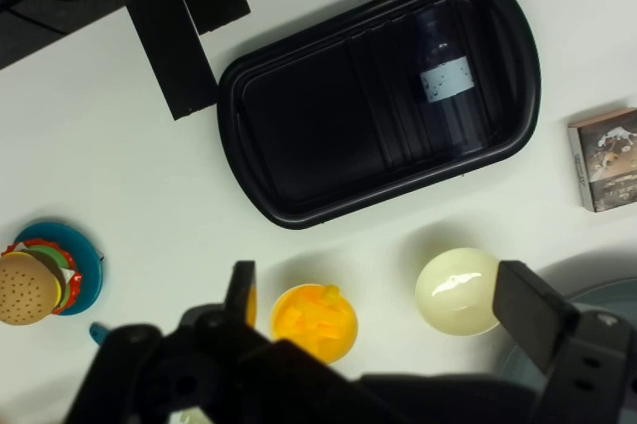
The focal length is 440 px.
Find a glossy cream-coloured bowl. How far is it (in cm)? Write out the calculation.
Location: (458, 291)
Edge pixels: (457, 248), (457, 335)
Size in pixels = 335 − 248 = 87 px
True size ≈ 8.0 cm
Depth = focal length × true size ÷ size in pixels = 440 × 8.0 ÷ 87 = 40.5 cm
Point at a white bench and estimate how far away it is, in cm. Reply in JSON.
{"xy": [140, 181], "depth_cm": 42.3}
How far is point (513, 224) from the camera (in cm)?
39.9
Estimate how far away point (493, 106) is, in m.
0.37
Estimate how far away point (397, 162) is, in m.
0.40
